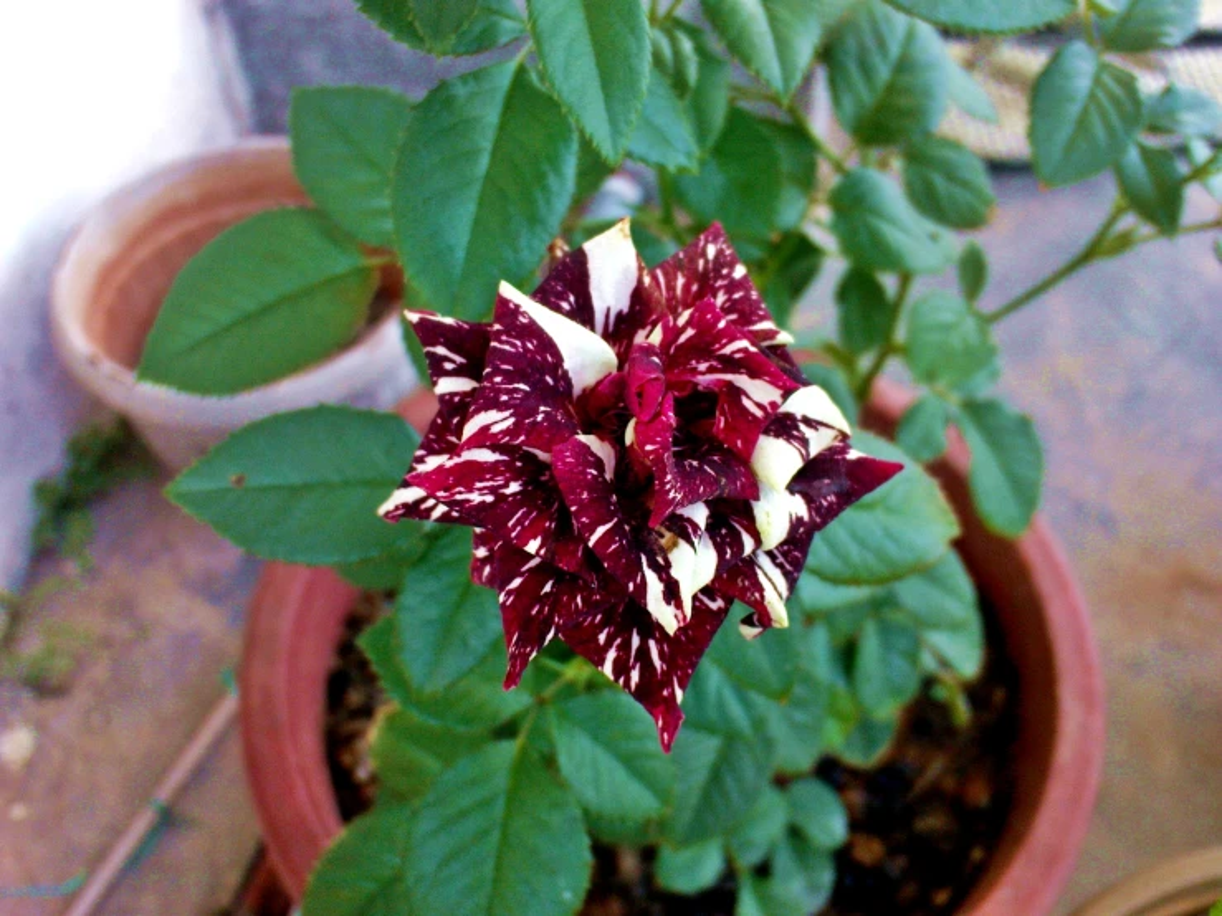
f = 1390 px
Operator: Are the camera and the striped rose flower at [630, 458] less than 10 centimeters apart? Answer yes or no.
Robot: No
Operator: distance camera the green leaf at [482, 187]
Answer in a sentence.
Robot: Measured from the camera, the green leaf at [482, 187] is 27.3 centimeters away.
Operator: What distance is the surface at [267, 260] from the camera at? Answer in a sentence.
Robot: From the lens, the surface at [267, 260] is about 31.4 centimeters away.
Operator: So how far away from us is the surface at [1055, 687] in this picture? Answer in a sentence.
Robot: From the lens, the surface at [1055, 687] is about 39.9 centimeters away.
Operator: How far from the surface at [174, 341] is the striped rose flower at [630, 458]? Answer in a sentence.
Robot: Measured point to point, the striped rose flower at [630, 458] and the surface at [174, 341] are 12.0 centimeters apart.
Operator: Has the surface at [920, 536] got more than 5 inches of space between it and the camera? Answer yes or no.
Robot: Yes
